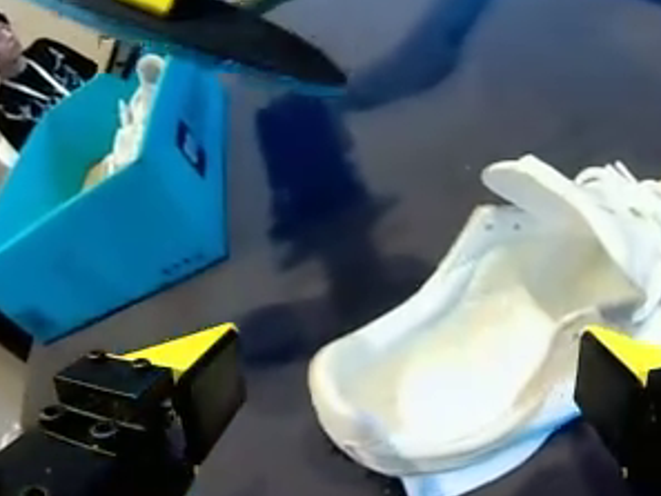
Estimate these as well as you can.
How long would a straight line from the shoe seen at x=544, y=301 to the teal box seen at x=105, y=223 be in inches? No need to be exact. 15 inches.
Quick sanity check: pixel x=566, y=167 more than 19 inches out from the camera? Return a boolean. False
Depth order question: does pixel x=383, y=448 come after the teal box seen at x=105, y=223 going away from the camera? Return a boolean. False
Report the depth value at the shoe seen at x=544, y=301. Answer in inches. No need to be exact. 9 inches.
